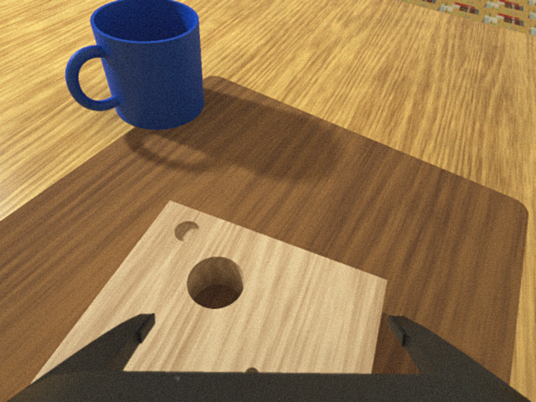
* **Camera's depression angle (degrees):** 50
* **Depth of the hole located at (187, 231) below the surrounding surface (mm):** 4
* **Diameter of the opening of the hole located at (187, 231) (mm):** 17
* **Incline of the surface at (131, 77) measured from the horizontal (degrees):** 90
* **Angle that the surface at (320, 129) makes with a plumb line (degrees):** 90
